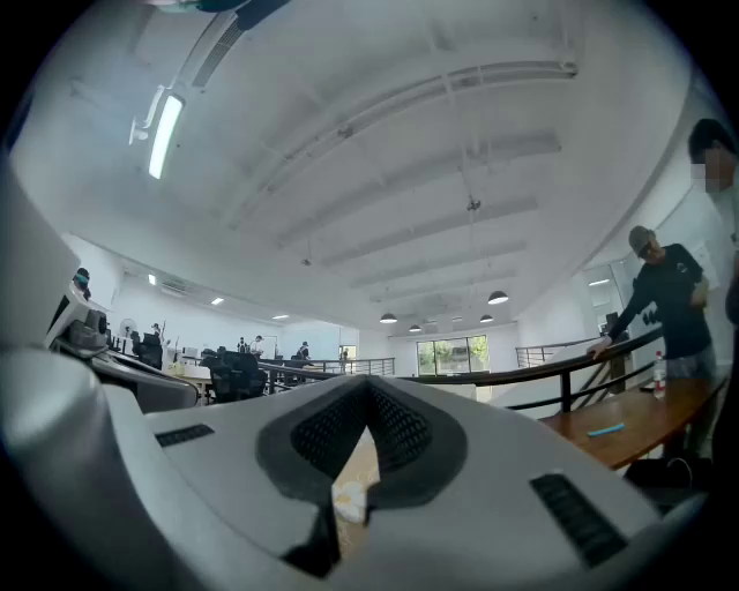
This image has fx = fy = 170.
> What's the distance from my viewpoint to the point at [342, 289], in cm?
About 590.6 cm.
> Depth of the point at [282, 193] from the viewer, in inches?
About 96.1 in.
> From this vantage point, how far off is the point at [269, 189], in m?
About 2.221 m.
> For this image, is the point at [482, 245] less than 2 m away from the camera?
No.
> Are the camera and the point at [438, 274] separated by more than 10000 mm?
No.
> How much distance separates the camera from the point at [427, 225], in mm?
About 3454 mm.
